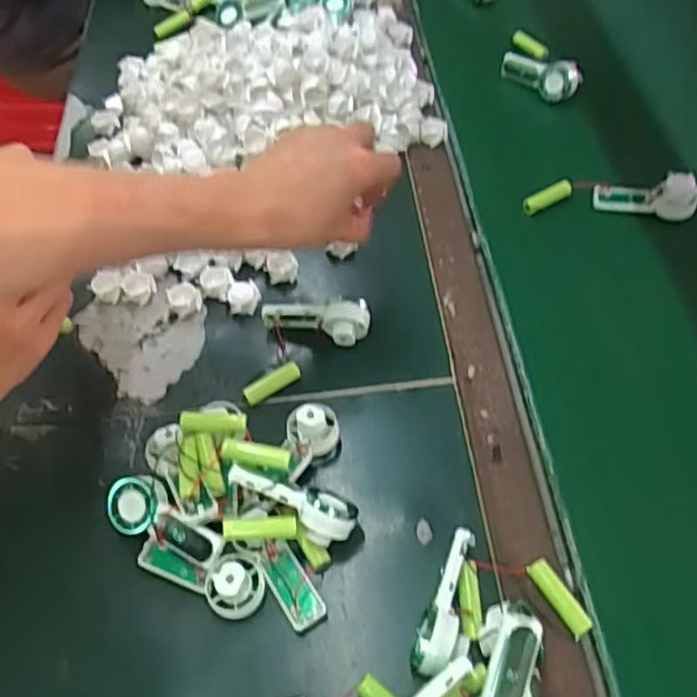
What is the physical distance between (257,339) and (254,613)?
0.776ft

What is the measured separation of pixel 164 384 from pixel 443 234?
30.5cm

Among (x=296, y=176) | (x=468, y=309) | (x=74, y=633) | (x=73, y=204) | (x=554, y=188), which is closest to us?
(x=73, y=204)

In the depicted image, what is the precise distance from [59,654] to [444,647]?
0.965 ft

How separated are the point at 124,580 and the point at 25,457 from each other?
0.441ft

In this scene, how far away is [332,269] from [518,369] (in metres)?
0.197

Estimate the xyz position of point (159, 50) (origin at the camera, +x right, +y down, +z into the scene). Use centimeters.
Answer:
(-23.8, -37.6, 82.9)

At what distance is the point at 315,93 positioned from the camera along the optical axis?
710 millimetres

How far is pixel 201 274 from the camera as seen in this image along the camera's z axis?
62.7 cm

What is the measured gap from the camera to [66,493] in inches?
21.41

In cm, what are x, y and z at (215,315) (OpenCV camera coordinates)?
(-12.4, -3.1, 62.2)

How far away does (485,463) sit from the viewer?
0.525 meters

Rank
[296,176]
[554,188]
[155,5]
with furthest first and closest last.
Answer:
[155,5]
[554,188]
[296,176]

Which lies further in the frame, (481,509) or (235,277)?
(235,277)

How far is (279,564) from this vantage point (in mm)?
477

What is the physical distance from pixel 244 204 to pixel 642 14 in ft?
3.549

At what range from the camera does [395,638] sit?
1.500 ft

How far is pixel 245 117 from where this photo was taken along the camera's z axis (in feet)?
2.289

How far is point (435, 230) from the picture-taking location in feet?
2.192

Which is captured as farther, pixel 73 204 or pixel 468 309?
pixel 468 309

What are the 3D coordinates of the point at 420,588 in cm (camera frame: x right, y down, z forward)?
(5.0, 16.8, 47.5)

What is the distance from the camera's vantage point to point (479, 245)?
0.675 m

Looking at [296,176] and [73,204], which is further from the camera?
[296,176]
